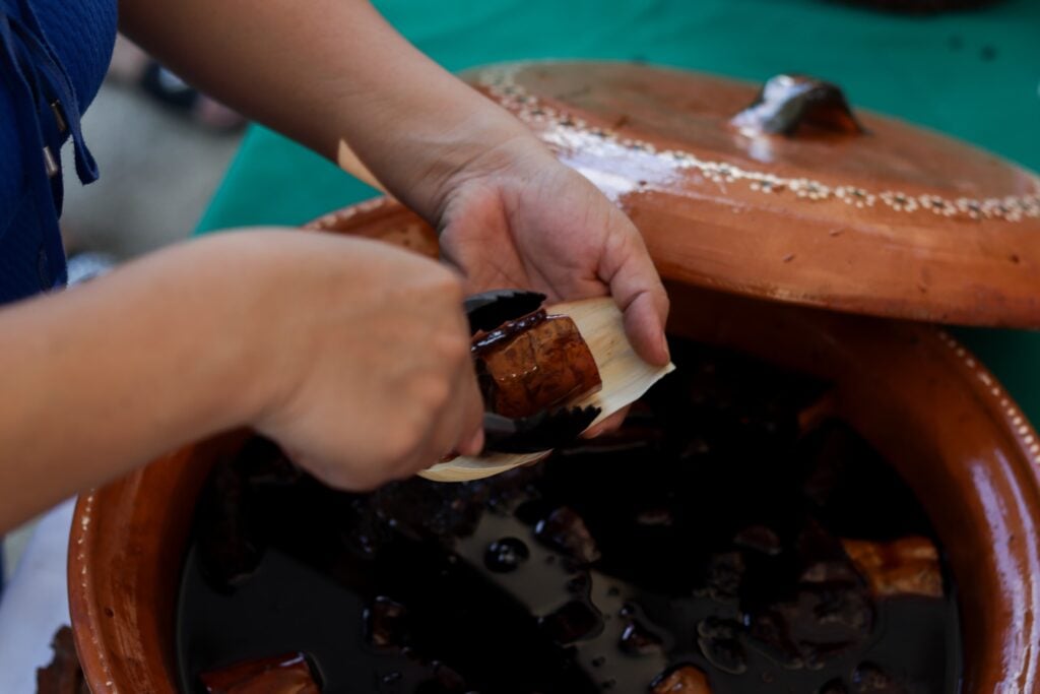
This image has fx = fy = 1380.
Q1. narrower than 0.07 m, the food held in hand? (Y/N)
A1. Y.

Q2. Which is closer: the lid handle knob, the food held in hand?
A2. food held in hand

